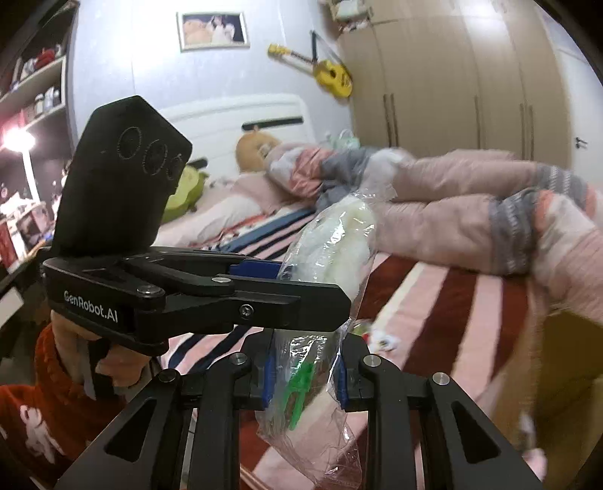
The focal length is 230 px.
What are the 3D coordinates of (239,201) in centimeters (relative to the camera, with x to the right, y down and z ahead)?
(-24.7, -22.5, 89.2)

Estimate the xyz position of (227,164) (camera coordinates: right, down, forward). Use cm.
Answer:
(-40.1, -50.9, 115.7)

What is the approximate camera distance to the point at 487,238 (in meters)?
0.356

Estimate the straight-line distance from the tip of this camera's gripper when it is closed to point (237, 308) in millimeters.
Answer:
63

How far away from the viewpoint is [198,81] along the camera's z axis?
3.205 ft

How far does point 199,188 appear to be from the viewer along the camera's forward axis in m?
0.951

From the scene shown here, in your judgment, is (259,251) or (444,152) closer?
(259,251)

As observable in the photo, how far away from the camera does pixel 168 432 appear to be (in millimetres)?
44

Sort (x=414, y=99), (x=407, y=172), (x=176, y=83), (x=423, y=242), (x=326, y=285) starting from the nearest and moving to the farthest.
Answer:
(x=326, y=285)
(x=423, y=242)
(x=407, y=172)
(x=176, y=83)
(x=414, y=99)

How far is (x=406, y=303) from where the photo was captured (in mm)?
380

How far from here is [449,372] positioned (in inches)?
9.43

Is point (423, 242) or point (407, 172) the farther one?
point (407, 172)

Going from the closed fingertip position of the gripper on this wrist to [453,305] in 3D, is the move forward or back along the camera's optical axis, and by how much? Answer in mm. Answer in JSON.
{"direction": "forward", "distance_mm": 213}

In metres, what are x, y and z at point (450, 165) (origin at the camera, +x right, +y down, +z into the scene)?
(0.379, -0.232, 0.463)

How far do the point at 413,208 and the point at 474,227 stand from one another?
174 millimetres

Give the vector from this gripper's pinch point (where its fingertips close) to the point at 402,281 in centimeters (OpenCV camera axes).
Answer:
(20.4, 1.3, 30.8)

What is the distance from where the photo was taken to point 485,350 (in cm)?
24.2

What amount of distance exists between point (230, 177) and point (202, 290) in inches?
46.85

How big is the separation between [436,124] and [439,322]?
75.34 inches

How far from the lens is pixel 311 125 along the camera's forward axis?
1549 millimetres

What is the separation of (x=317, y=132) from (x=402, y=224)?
1.583 m

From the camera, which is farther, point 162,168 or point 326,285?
point 162,168

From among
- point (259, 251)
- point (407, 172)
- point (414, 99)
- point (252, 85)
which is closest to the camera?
point (407, 172)

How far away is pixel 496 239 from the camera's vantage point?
1.126ft

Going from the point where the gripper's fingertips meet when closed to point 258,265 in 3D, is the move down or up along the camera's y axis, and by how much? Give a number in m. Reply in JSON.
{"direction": "up", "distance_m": 0.031}

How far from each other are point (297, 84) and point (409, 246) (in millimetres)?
1672

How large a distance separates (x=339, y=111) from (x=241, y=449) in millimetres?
2384
